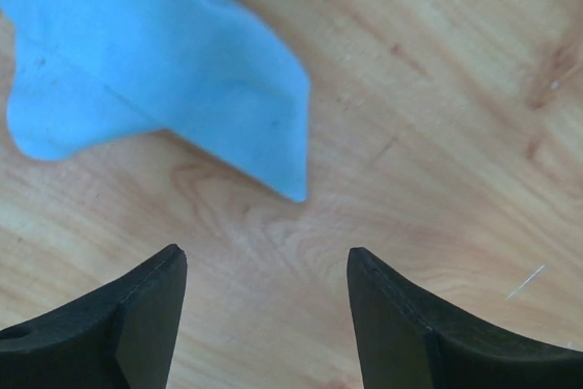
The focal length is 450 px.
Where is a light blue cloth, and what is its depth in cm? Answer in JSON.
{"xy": [154, 80], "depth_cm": 14.7}
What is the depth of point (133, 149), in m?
0.162
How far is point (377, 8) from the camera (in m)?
0.157
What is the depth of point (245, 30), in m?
0.138
